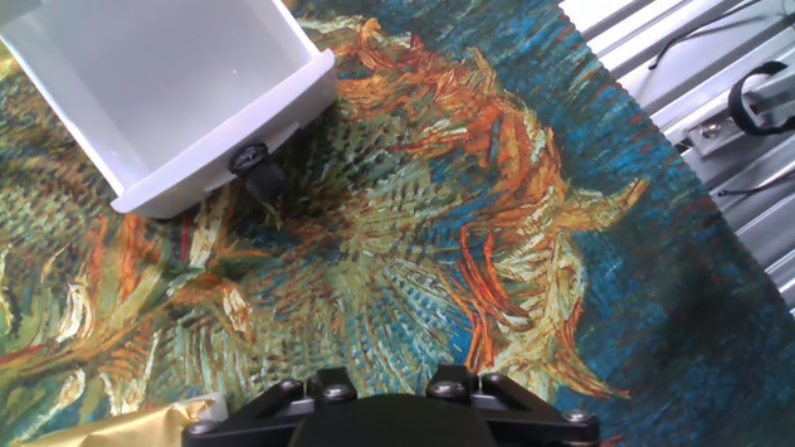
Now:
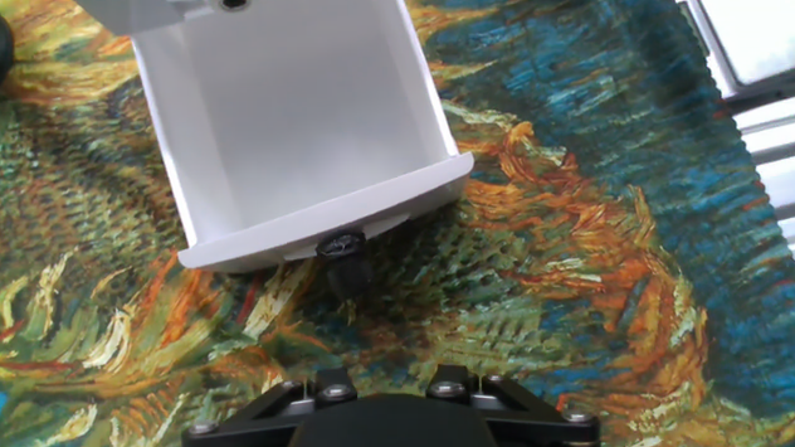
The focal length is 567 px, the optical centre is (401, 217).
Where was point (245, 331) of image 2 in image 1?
[192, 264]
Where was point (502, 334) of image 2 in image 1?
[404, 196]
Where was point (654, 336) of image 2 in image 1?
[518, 160]
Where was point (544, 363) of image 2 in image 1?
[442, 208]
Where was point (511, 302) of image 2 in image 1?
[404, 170]
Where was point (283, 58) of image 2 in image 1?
[140, 20]
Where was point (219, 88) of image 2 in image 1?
[90, 63]
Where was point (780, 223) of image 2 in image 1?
[589, 44]
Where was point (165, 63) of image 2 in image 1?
[35, 50]
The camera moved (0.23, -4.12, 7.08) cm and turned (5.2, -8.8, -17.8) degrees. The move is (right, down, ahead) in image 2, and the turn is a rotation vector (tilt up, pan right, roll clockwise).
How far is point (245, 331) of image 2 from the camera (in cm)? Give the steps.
Match in image 1: (192, 264)
Lens distortion: small
With the camera's turn undone = (192, 264) rotated by (-5.2, 8.8, 17.8) degrees = (272, 261)
Disparity in y = 261 - 331 = -70 px
Pixels from centre = 261 - 217 = 44 px
Depth = (focal length * move down - pixels from centre * move ahead) / disparity = (567 * (-4.12) - 44 * 7.08) / (-70) = (-2336.04 - 311.52) / (-70) = -2647.56 / (-70) = 37.8 cm
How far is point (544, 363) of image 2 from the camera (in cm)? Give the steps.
Match in image 1: (442, 208)
Lens distortion: small
With the camera's turn undone = (442, 208) rotated by (-5.2, 8.8, 17.8) degrees = (523, 286)
Disparity in y = 286 - 363 = -77 px
Pixels from centre = 286 - 217 = 69 px
Depth = (focal length * move down - pixels from centre * move ahead) / disparity = (567 * (-4.12) - 69 * 7.08) / (-77) = (-2336.04 - 488.52) / (-77) = -2824.56 / (-77) = 36.7 cm
